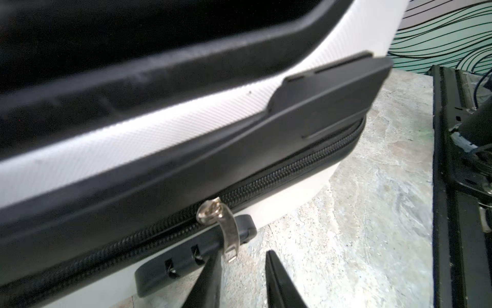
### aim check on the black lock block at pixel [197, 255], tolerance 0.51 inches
No

